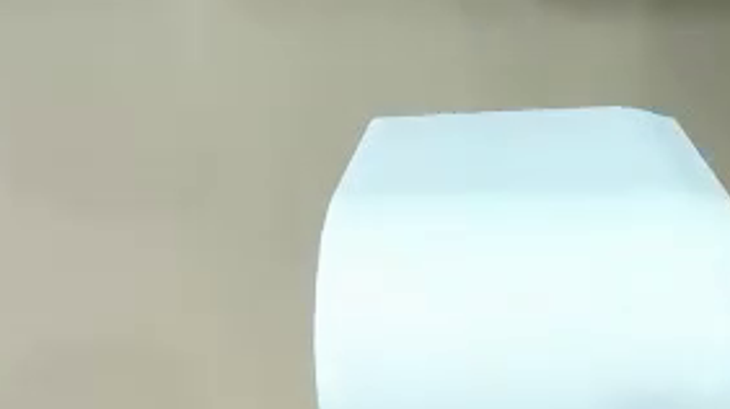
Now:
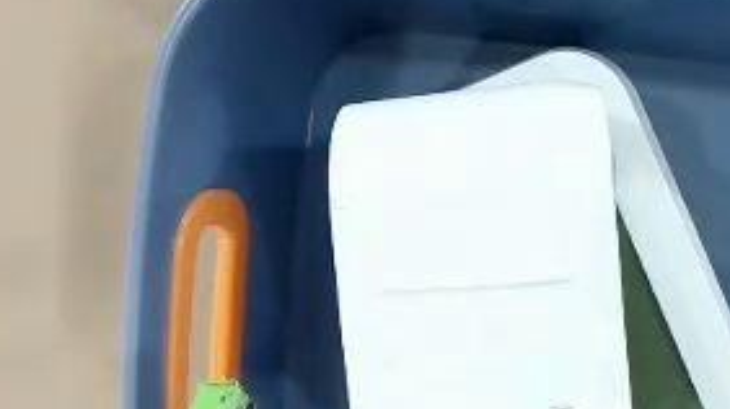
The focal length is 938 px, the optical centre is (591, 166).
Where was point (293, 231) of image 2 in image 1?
out of view
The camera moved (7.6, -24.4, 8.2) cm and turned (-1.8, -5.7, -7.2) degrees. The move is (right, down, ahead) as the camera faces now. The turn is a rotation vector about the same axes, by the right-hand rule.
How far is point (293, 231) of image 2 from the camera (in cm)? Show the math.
In image 1: out of view, so can't triangulate
Estimated depth ≈ 26.3 cm
